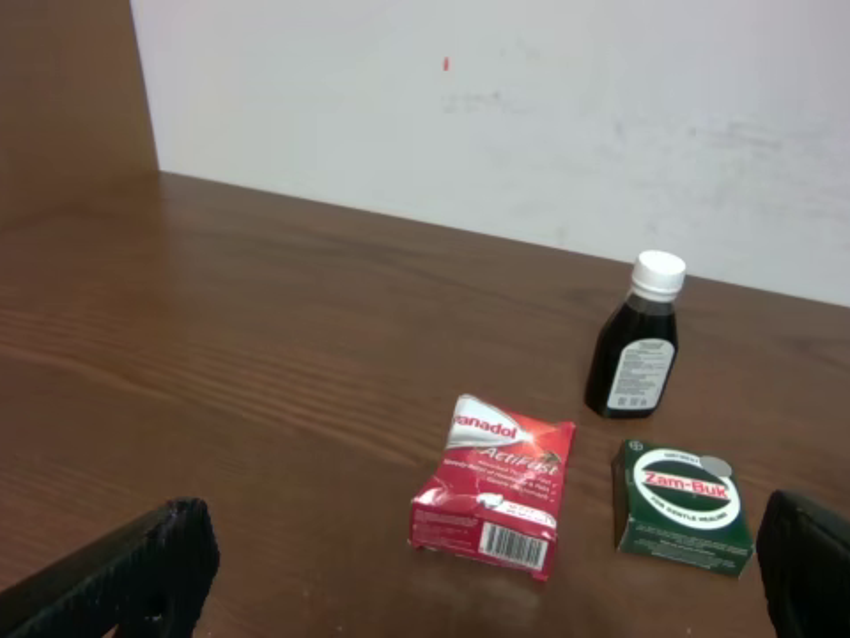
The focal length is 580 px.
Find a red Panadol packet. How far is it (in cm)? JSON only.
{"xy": [487, 502], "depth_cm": 26.7}
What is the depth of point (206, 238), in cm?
55.8
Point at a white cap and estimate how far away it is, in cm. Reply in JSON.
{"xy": [659, 266], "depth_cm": 33.5}
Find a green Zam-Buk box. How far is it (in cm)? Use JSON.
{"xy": [679, 514], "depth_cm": 28.6}
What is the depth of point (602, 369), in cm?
37.0
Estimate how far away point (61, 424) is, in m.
0.332
